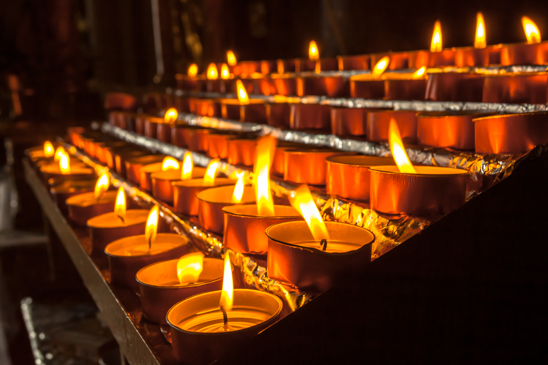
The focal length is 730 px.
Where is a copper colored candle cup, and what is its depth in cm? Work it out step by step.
Location: (313, 259)
Edge pixels: (267, 259), (370, 252)
Span in the image = √((370 - 267)² + (259 - 252)²) = 103 px
Real span ≈ 3.7 cm
Distance = focal length · real span / span in the image = 730 · 3.7 / 103 = 26.2 cm
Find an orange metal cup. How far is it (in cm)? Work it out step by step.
Location: (417, 190)
Edge pixels: (370, 190), (466, 190)
Span in the image = 466 - 370 = 96 px
Real span ≈ 3.7 cm
Distance = focal length · real span / span in the image = 730 · 3.7 / 96 = 28.1 cm
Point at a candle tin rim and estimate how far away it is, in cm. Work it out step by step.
Location: (224, 333)
Edge pixels: (168, 323), (283, 306)
Span in the image = √((283 - 168)² + (323 - 306)²) = 116 px
Real span ≈ 4.1 cm
Distance = focal length · real span / span in the image = 730 · 4.1 / 116 = 25.8 cm
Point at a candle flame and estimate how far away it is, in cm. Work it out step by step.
Location: (309, 212)
Edge pixels: (296, 188), (325, 239)
Span in the image = √((325 - 296)² + (239 - 188)²) = 59 px
Real span ≈ 2.1 cm
Distance = focal length · real span / span in the image = 730 · 2.1 / 59 = 26.0 cm
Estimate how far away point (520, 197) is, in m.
0.264
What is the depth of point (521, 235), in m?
0.265
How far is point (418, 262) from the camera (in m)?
0.253
